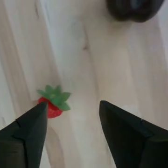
How much more must the gripper move forward for its fingers to be level with the green leaf cap located at 53,103? A rough figure will do.
=> ~79mm
How far sideways must you move the gripper to be aligned with the green leaf cap located at 53,103? A rough figure will do.
=> 21mm left
